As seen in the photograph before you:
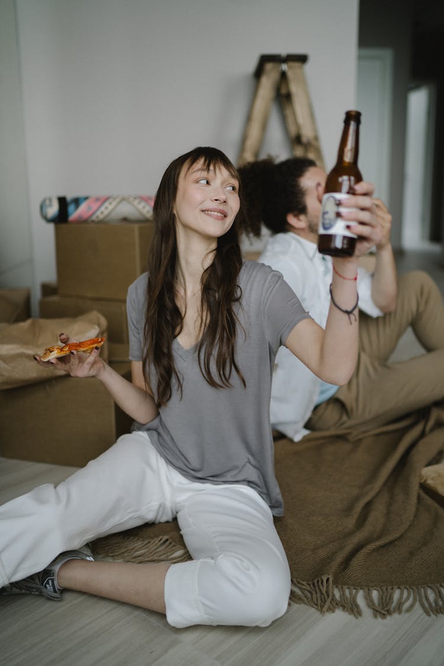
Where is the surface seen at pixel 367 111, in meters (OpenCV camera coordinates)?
(1.51, -2.30, 5.89)

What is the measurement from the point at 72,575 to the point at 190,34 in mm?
2582

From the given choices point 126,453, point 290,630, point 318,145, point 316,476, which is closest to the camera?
point 290,630

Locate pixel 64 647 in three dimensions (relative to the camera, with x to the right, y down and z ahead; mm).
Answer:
(-272, 545, 982)

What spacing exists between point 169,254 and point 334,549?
0.74 m

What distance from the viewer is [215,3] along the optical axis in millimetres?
2762

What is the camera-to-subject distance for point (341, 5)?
2.79m

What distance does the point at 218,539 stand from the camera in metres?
1.04

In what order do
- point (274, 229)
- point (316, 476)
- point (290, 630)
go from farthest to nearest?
point (274, 229) → point (316, 476) → point (290, 630)

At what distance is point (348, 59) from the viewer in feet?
9.26

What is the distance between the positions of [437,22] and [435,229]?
3248 millimetres

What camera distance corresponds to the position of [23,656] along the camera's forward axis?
0.96m

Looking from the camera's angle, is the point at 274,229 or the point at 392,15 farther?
the point at 392,15

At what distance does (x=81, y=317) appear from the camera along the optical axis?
182 centimetres

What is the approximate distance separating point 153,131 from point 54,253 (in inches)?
32.2

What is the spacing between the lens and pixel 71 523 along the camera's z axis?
1.07 metres

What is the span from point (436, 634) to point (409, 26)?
6487mm

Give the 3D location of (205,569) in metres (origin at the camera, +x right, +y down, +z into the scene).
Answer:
(-0.03, 0.40, 0.97)

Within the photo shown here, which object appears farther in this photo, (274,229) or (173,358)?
(274,229)

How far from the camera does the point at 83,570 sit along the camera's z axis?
108 cm

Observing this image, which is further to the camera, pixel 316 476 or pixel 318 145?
pixel 318 145

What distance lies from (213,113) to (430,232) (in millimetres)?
7523

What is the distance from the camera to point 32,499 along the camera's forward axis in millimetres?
1059
